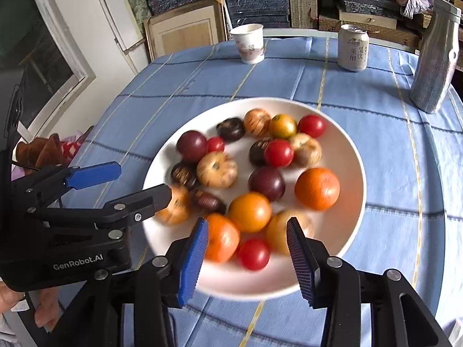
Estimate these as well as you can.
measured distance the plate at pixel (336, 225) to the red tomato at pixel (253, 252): 8.4 centimetres
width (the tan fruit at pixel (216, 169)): 4.7 centimetres
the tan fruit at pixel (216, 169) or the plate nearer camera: the plate
